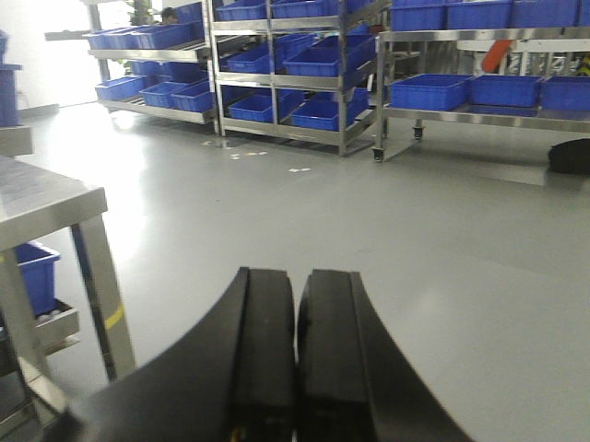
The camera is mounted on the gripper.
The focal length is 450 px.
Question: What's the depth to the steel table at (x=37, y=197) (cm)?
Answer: It's roughly 74.9 centimetres from the lens.

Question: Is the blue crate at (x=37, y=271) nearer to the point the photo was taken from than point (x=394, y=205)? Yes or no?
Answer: Yes

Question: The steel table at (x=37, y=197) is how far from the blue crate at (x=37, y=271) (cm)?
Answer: 54.6 centimetres or so.

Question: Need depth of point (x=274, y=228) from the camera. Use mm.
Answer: Point (x=274, y=228) sits about 2215 millimetres away.

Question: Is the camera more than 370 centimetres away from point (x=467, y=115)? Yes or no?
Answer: No

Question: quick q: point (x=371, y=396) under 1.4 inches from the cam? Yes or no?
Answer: No

